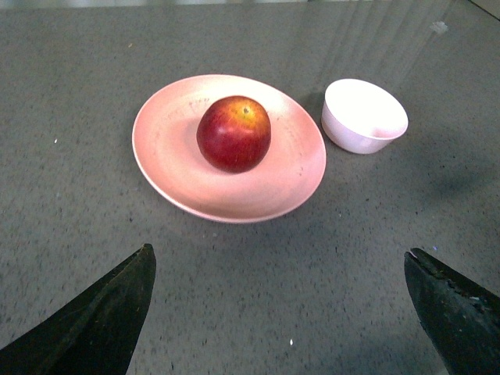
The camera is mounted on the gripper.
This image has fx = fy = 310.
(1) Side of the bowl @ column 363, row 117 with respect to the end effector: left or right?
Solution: Right.
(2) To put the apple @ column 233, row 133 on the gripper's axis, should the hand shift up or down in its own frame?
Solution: Down.
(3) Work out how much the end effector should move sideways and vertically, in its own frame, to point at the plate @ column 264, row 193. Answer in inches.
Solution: 0.3 inches right / 4.3 inches down.
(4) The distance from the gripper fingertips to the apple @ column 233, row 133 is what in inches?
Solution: About 8.7 inches.
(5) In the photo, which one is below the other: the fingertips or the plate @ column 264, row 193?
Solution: The fingertips.
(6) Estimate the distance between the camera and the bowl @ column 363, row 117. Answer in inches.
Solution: About 18.3 inches.
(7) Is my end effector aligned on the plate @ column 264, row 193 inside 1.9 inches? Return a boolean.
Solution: False
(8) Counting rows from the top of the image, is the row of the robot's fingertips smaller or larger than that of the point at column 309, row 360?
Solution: Smaller.
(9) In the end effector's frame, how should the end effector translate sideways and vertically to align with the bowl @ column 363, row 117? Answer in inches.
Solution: 6.4 inches right / 2.6 inches down.
